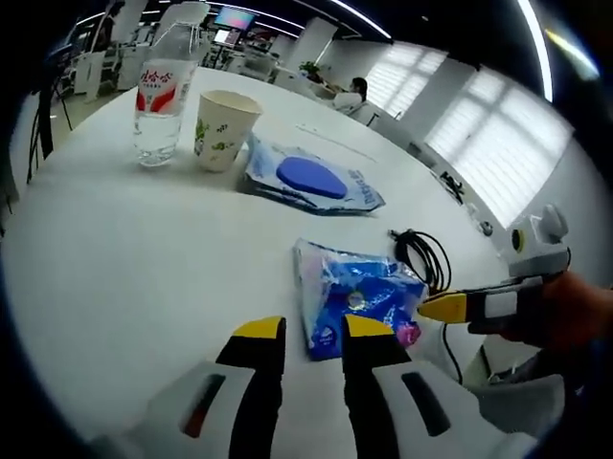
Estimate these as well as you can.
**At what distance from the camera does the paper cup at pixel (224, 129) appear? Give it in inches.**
6.6 inches

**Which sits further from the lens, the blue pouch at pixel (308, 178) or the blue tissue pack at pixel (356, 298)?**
The blue pouch

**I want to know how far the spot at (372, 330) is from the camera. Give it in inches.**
3.3 inches

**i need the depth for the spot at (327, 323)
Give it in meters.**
0.143 meters

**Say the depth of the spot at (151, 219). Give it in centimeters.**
13.2 centimeters

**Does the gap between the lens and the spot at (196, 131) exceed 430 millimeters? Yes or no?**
No

